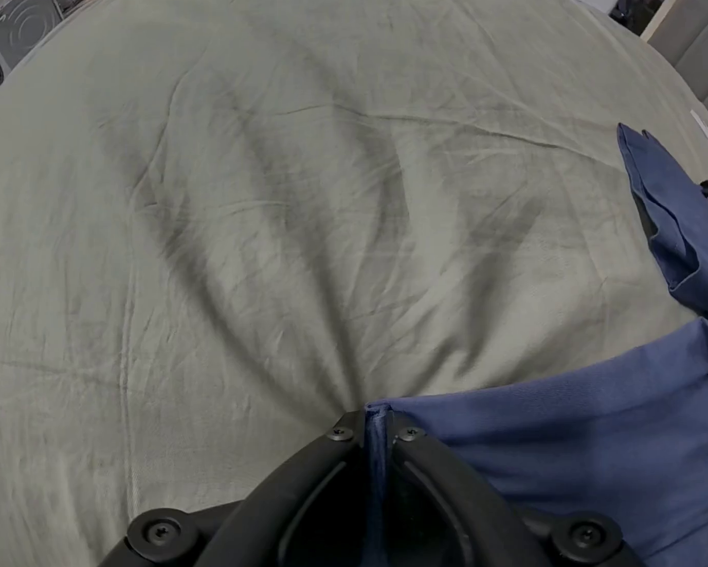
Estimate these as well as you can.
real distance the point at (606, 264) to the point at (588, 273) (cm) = 1.6
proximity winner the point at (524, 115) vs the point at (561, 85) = point at (524, 115)
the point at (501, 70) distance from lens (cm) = 14.7
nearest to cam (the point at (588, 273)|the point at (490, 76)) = point at (588, 273)
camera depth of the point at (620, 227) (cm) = 11.5
